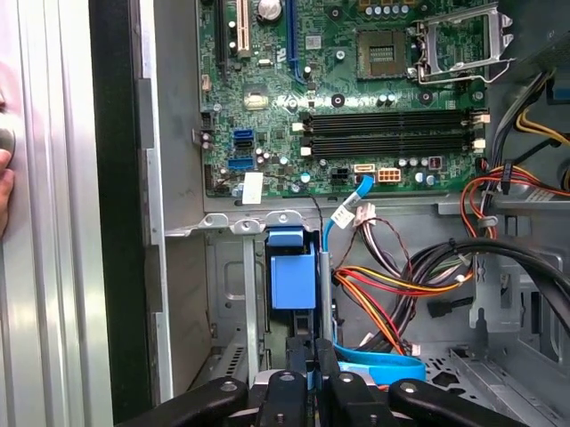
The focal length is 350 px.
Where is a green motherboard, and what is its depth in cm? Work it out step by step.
Position in the image: (325, 66)
Edges: (201, 98), (484, 98)
Size in the image = 484 − 201 = 283 px
Physical size ≈ 24.2 cm
Depth = focal length × physical size / size in the image = 350 × 24.2 / 283 = 29.9 cm
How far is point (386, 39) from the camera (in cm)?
29.6
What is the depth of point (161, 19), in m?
0.233
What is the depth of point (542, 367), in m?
0.239
